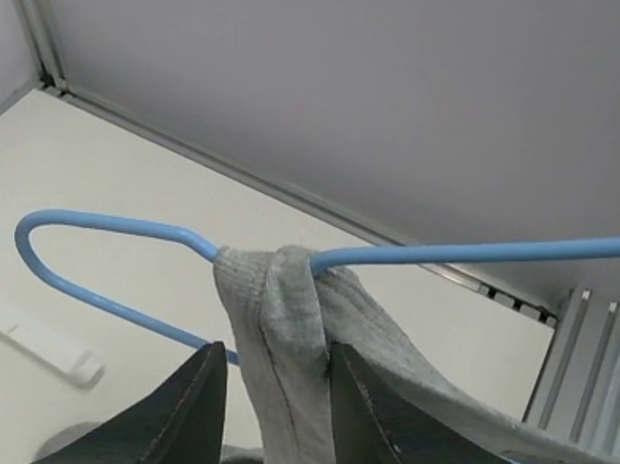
(1) Which of the two, the spot at (533, 315) or the spot at (214, 149), is further from the camera?
(a) the spot at (533, 315)
(b) the spot at (214, 149)
Solution: b
(2) Is the spot at (308, 205) or is the spot at (593, 409) the farther one from the camera?
(a) the spot at (593, 409)
(b) the spot at (308, 205)
Solution: b
(3) If you measured straight from the spot at (486, 138) to the spot at (593, 409) with a ruler, what would you get?
(a) 28.2 centimetres
(b) 42.9 centimetres
Solution: a
(4) How far from the camera would you say the spot at (124, 257) is?
(a) 66.9 centimetres
(b) 252.3 centimetres
(c) 104.1 centimetres
(d) 162.1 centimetres
Solution: a
(5) Depth estimate for the spot at (486, 138), please.
(a) 61.3 centimetres
(b) 41.0 centimetres
(c) 27.4 centimetres
(d) 91.7 centimetres
Solution: a
